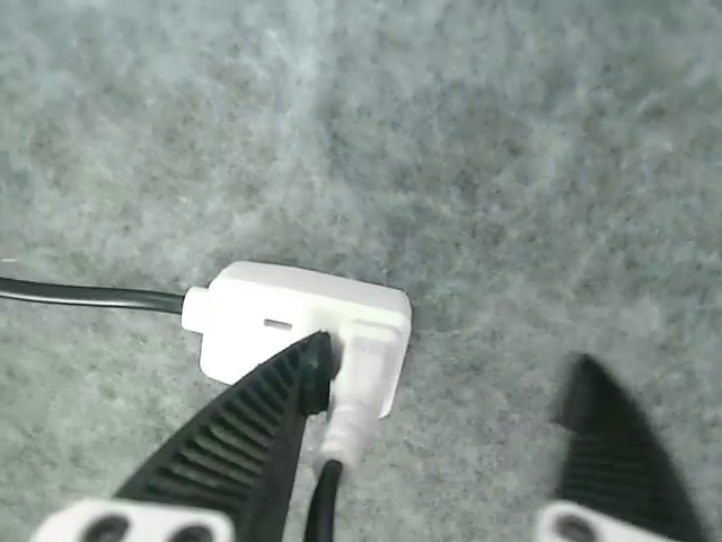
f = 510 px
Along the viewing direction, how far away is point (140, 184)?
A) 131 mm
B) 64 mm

A

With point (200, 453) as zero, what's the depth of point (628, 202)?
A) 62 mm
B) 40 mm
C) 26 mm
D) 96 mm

B

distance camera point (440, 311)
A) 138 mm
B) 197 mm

A

